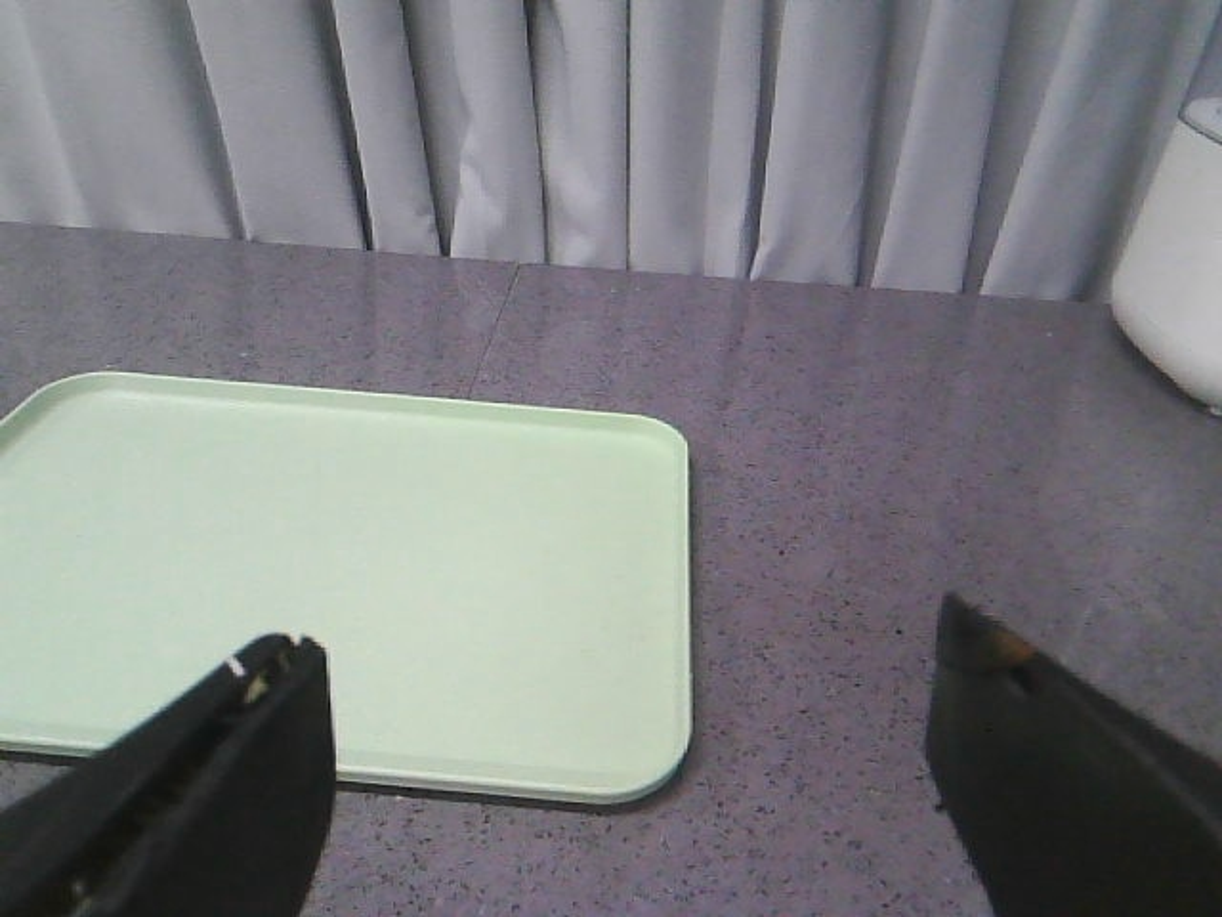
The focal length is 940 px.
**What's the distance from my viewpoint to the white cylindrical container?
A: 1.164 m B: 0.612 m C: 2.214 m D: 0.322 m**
B

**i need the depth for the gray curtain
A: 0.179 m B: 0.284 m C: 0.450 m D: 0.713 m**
D

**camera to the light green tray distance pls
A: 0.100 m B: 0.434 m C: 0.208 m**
B

